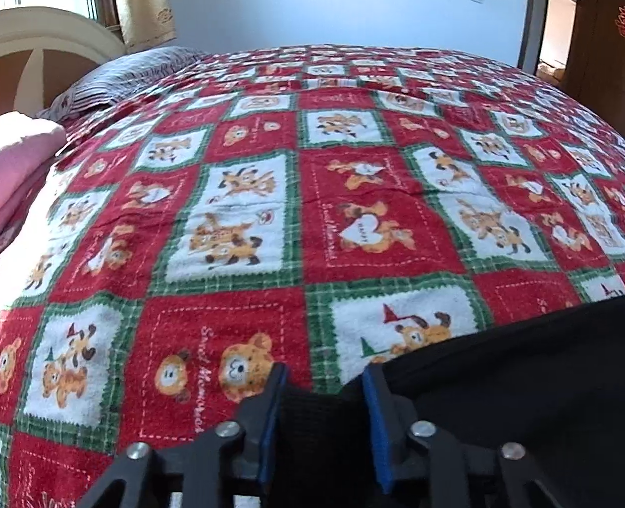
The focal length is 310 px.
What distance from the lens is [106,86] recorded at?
1.966 feet

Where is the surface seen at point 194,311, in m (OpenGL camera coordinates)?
(-0.063, -0.029, -0.151)

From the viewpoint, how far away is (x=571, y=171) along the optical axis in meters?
0.28

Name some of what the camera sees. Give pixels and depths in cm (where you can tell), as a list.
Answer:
- cream headboard (12, 56)
- striped pillow (136, 71): 68.7 cm

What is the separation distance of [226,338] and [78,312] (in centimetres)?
11.0

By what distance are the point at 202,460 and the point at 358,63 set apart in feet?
2.50

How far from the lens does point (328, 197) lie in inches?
8.55

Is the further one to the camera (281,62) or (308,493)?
(281,62)

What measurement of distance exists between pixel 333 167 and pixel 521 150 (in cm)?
27.2

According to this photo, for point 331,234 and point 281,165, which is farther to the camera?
point 281,165

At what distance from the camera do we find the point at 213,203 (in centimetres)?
22.1

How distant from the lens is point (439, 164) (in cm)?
25.4

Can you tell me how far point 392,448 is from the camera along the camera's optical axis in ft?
0.21

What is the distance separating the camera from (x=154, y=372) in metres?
0.12

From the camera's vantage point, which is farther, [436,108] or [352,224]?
[436,108]

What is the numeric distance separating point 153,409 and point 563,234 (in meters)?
0.32

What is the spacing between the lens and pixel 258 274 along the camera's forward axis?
0.17m

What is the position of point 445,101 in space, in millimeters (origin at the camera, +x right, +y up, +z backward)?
(208, 254, -414)
